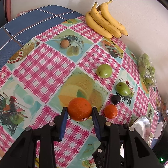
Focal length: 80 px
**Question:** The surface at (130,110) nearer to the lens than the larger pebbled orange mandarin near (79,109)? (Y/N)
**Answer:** N

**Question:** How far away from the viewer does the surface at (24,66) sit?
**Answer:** Its depth is about 6 in.

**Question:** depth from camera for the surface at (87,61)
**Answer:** Its depth is about 9 in.

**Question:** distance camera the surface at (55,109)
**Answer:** Estimated at 6 in.

